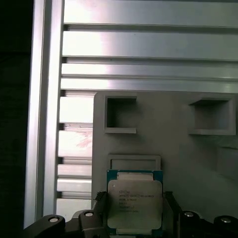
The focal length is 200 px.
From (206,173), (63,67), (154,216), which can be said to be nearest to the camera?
(154,216)

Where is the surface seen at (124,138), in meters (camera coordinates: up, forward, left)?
(-0.022, 0.222, -0.006)

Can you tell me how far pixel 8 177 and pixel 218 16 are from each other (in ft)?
3.878

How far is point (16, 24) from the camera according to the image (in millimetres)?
1096

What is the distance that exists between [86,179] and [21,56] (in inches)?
42.37

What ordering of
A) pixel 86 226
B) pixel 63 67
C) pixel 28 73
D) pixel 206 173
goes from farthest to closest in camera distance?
pixel 28 73 > pixel 63 67 > pixel 206 173 > pixel 86 226

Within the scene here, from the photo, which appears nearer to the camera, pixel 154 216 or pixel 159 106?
pixel 154 216

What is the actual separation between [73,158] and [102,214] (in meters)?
0.122

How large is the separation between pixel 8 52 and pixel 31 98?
3.449ft

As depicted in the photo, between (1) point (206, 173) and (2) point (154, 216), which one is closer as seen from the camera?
(2) point (154, 216)

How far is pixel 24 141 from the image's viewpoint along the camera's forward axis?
3.506 ft

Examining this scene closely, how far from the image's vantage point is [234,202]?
0.214 m

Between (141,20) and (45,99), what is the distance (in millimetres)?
149

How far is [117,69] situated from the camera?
0.234 meters

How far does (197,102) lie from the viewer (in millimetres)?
205

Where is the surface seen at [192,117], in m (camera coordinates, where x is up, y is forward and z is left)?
(0.002, 0.219, -0.082)

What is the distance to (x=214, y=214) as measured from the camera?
0.214 metres

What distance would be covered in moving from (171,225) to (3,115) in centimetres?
117.7

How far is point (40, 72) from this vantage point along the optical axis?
0.236 meters

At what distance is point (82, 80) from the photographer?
0.772 feet

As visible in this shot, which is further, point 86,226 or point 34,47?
point 34,47

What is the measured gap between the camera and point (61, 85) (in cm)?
23.6

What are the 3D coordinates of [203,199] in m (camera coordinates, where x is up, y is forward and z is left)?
(-0.090, 0.216, -0.094)
